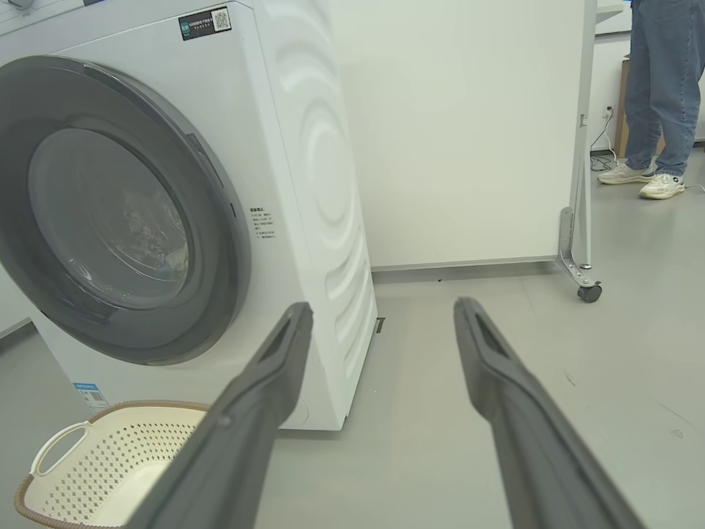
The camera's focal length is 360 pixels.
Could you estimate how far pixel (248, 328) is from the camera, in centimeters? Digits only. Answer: 59.0
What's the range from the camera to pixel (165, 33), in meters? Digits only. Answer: 0.415
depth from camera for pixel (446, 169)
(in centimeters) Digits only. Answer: 109.6
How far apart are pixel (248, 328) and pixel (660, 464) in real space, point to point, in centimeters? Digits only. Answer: 68.7
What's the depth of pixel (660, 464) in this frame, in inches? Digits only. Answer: 20.6
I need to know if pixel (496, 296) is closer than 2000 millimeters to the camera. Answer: yes
